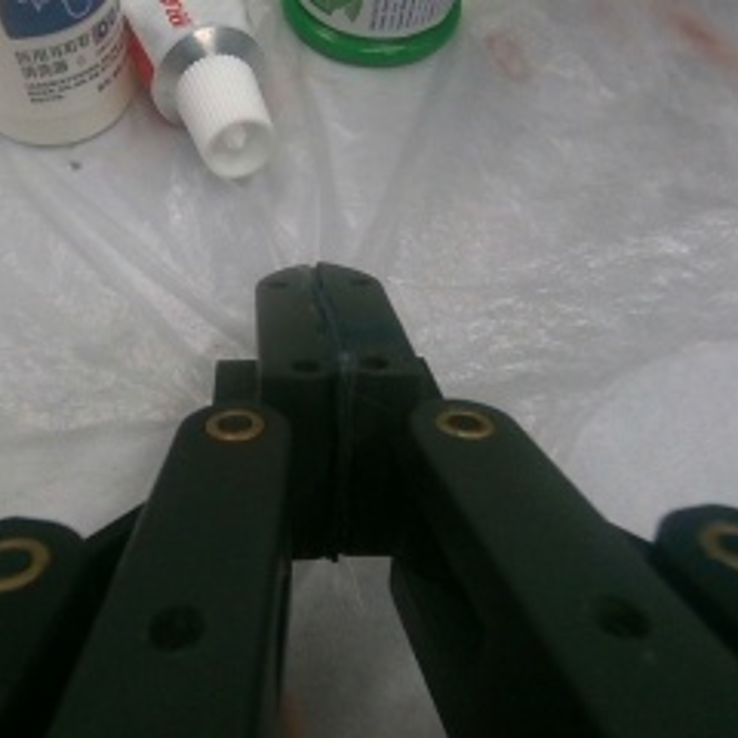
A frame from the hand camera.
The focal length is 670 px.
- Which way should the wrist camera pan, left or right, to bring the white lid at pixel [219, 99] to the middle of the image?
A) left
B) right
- A
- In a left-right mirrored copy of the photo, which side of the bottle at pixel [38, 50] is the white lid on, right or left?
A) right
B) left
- B
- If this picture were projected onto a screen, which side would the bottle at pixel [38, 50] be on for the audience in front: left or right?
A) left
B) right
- A
